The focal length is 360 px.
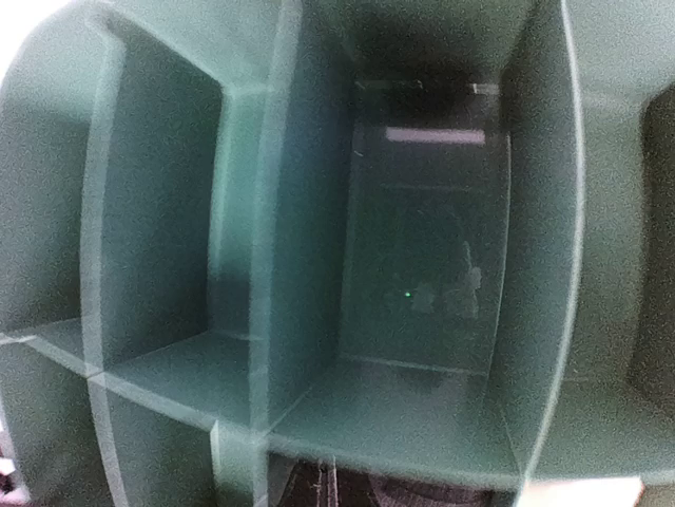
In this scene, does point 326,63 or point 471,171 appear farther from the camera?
point 471,171

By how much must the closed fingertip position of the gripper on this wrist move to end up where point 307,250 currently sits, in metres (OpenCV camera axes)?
(-0.006, -0.053, 0.010)

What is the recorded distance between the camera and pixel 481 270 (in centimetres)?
12.5

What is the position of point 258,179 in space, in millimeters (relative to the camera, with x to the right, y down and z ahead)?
(-30, -32, 148)

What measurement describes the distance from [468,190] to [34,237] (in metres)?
0.170

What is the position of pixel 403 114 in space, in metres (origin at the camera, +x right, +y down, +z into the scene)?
(0.028, -0.054, 0.131)

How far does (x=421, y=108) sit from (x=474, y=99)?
0.069 feet

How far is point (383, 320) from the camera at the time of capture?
0.136 meters

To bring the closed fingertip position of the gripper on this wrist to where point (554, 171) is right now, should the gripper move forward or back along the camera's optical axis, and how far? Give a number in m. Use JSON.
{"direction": "back", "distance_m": 0.019}

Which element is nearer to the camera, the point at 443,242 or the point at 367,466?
the point at 367,466

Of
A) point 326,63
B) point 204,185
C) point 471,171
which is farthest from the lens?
point 204,185

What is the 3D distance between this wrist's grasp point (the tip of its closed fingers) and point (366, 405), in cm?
1.6

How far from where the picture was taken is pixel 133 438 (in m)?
0.105

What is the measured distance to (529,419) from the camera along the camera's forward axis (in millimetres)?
71

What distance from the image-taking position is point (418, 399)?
0.347 feet

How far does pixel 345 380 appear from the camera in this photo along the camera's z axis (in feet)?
0.387

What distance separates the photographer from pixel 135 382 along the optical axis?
0.097 m

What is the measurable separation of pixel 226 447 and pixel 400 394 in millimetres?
104

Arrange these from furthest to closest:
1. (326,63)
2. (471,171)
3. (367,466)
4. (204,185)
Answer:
(204,185)
(471,171)
(326,63)
(367,466)

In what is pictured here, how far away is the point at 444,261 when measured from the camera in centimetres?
12.9

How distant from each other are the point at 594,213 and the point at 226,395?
5.57 inches

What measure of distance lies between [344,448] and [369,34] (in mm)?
122

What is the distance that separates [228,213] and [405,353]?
0.308 ft

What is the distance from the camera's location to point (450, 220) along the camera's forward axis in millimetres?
127

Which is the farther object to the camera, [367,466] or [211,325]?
[211,325]

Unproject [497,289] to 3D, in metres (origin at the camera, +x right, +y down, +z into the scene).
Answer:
(0.061, 0.013, 0.123)

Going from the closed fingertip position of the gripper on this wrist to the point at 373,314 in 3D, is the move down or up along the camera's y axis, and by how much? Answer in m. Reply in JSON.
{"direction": "up", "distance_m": 0.029}
